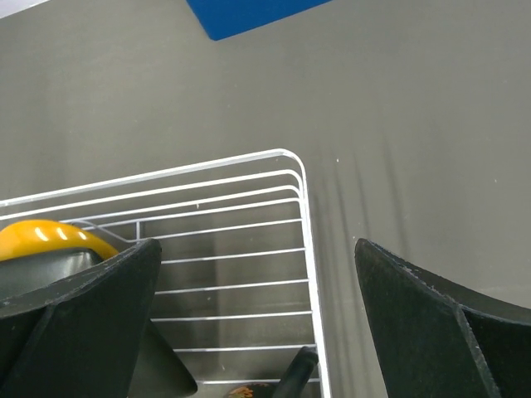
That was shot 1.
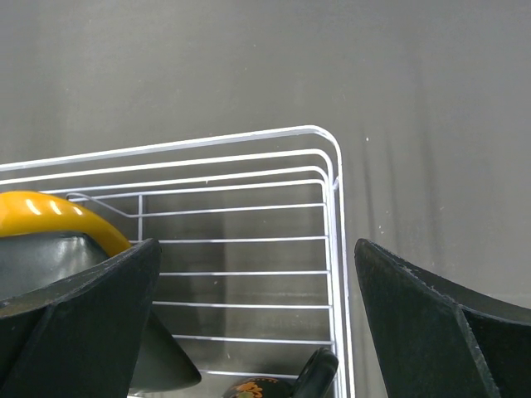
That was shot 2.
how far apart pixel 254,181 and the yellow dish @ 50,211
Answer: The 3D distance between pixel 254,181 and the yellow dish @ 50,211 comes to 18.1 cm.
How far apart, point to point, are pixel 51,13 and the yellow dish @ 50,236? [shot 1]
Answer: The actual distance between pixel 51,13 and the yellow dish @ 50,236 is close to 45.6 cm.
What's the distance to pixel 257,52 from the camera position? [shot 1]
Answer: The distance between the lens and pixel 257,52 is 40.8 cm.
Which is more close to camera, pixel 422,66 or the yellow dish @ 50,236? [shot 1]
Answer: The nearer to the camera, of pixel 422,66 and the yellow dish @ 50,236, is the yellow dish @ 50,236.
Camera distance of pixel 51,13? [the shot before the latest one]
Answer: Pixel 51,13 lies at roughly 53.9 cm from the camera.
